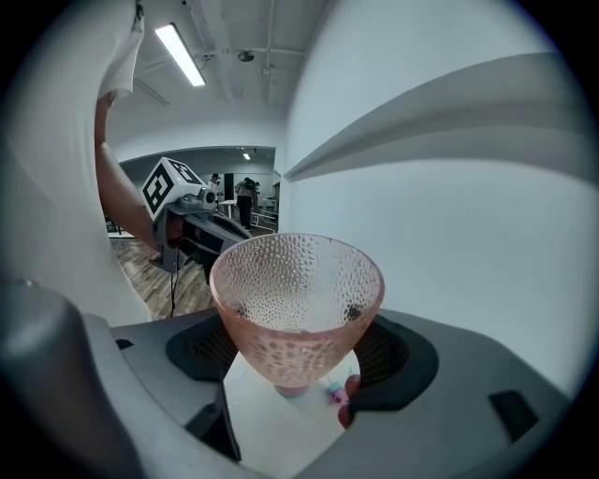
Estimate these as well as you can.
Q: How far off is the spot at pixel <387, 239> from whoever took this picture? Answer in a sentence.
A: The spot at pixel <387, 239> is at a depth of 54.0 cm.
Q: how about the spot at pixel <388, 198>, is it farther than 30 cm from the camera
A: yes
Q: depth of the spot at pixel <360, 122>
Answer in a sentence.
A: Along the camera's viewing axis, the spot at pixel <360, 122> is 47.0 cm out.
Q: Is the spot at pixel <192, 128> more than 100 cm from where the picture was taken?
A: yes
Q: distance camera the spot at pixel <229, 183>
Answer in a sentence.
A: From the viewpoint of this photo, the spot at pixel <229, 183> is 527.4 cm away.
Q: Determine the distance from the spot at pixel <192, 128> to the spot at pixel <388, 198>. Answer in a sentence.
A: In the real scene, the spot at pixel <192, 128> and the spot at pixel <388, 198> are separated by 411.7 cm, point to point.
